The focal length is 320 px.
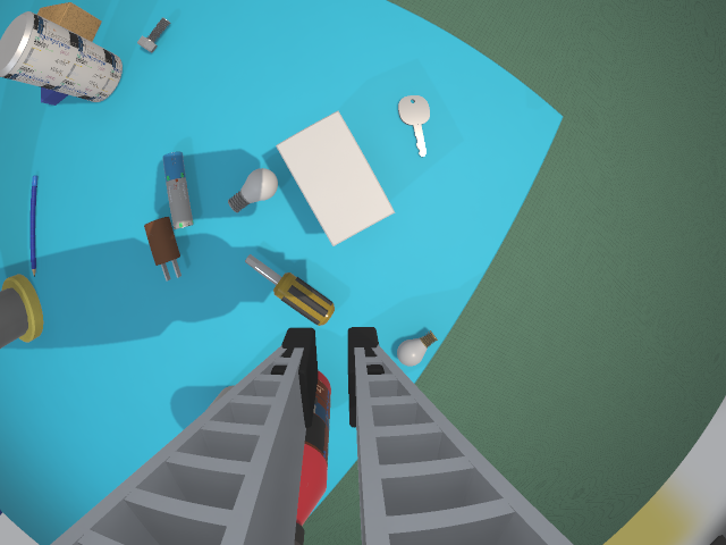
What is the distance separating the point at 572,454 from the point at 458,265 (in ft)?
6.819

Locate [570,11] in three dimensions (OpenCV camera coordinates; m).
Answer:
(0.949, -1.193, 0.902)

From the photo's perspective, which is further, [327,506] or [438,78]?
[327,506]

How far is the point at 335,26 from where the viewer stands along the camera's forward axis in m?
0.220

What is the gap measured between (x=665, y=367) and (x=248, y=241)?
2511mm

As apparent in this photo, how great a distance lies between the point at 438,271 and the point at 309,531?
80.66 inches

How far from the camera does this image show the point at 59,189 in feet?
0.759

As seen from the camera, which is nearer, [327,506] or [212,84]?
[212,84]

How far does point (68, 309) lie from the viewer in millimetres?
263

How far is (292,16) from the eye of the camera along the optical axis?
0.215m

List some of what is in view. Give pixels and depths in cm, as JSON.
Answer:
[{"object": "key", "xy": [415, 117], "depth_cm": 24.1}, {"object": "bolt", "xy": [154, 35], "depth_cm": 19.7}, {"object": "screwdriver", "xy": [296, 293], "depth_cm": 24.9}, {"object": "battery", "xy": [177, 190], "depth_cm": 23.0}, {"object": "charger", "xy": [163, 244], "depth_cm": 23.6}, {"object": "bulb", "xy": [254, 189], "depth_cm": 22.7}]

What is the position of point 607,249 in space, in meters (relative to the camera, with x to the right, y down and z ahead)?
(1.123, -0.107, 1.175)

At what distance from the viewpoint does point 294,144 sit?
17.7 cm

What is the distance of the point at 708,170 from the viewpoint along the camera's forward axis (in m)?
1.107

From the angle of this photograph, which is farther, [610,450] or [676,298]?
[610,450]

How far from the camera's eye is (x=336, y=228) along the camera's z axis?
191 millimetres

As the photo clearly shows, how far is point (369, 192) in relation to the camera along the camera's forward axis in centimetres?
18.7

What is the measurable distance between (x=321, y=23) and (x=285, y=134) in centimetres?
10.9
